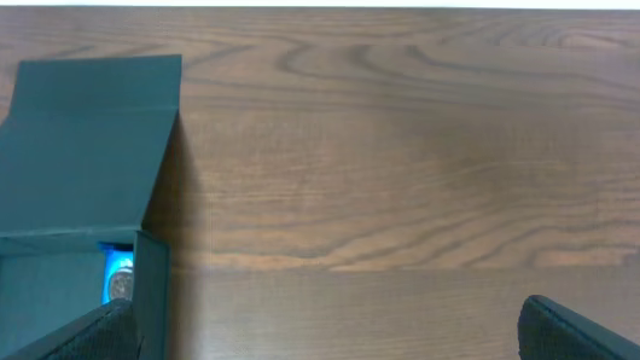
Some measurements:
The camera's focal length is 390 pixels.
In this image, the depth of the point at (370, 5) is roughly 53.6cm.
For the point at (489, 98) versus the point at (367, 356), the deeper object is the point at (489, 98).
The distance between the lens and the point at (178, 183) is 44.5cm.
